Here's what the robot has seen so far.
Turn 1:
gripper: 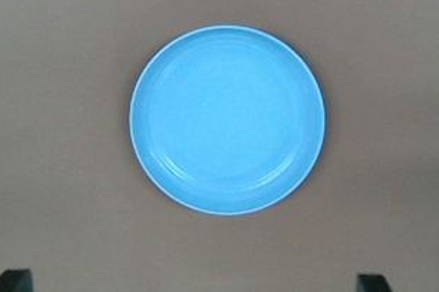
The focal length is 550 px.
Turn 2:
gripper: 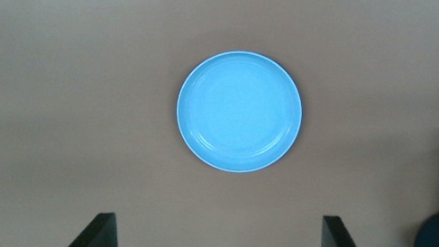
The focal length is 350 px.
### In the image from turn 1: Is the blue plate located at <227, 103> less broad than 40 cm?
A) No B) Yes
B)

